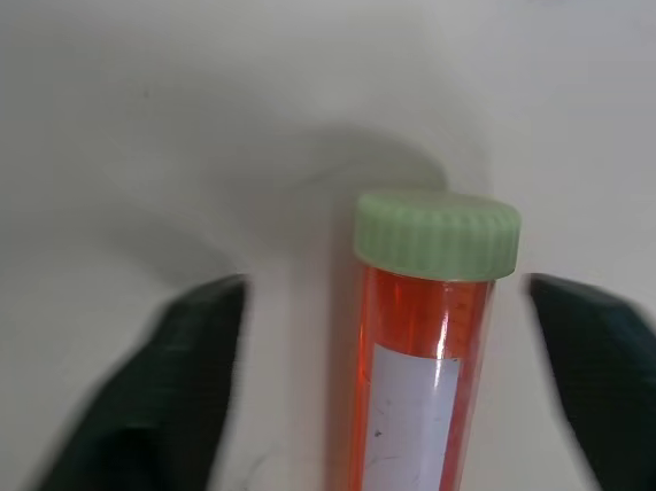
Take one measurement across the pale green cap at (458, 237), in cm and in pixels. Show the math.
Real size: about 3.4 cm
Edges: (355, 227), (517, 244)
Size in the image = sqrt((517 - 355)^2 + (244 - 227)^2) = 163 px
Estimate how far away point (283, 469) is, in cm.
12.8
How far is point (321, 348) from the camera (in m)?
0.119
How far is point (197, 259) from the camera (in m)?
0.106
